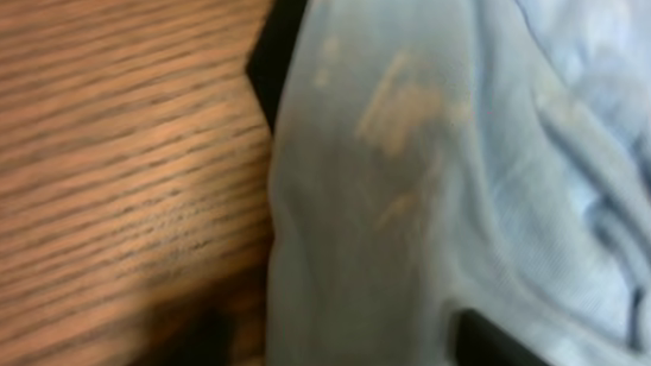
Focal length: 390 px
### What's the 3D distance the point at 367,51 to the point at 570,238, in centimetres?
7.2

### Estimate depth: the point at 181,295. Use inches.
3.9

